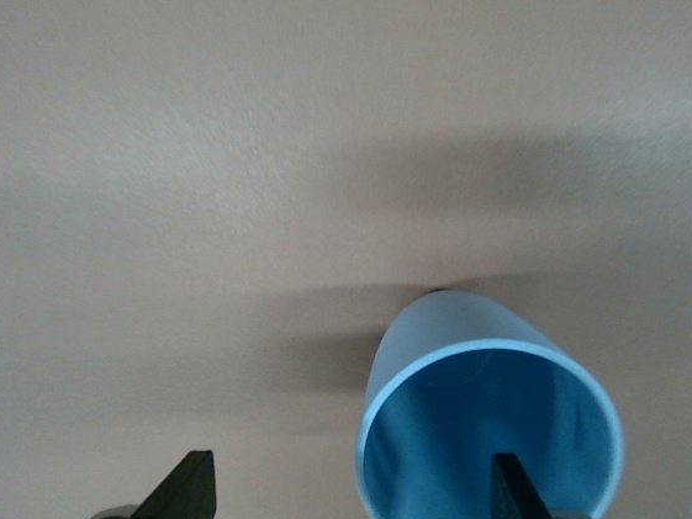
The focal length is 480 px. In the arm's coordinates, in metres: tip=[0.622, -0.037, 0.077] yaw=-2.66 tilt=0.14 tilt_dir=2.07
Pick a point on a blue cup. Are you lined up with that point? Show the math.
Blue cup: pixel (468, 385)
Spot straight below the gripper: (361, 392)
Error right in the image ≈ 0.052 m
Error up in the image ≈ 0.004 m
Image right, in the arm's axes = (cos(yaw), sin(yaw)) = (cos(-2.66), sin(-2.66)) = (-0.886, -0.463)
Image up, in the arm's axes = (-sin(yaw), cos(yaw)) = (0.463, -0.886)
Move = error right × image right + error up × image up = 0.052 × (-0.886, -0.463) + 0.004 × (0.463, -0.886) = (-0.044, -0.028) m
New position = tip + move = (0.622, -0.037) + (-0.044, -0.028) = (0.578, -0.065) m
Distance to move = √((-0.044)² + (-0.028)²) = 0.052 m
Lined up (within 0.02 m)? 0.052 ≥ 0.02, so no
